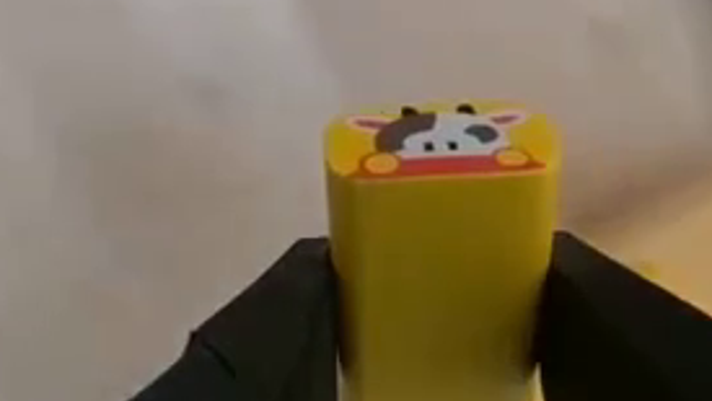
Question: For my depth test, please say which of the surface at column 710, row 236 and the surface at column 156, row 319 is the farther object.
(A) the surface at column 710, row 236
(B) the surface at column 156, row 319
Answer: A

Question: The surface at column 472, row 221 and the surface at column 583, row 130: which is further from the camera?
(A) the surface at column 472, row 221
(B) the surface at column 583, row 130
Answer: B

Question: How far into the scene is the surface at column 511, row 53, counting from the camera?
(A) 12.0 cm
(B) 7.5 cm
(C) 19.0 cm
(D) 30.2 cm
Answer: D

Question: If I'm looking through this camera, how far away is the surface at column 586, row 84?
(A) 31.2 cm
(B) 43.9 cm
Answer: A

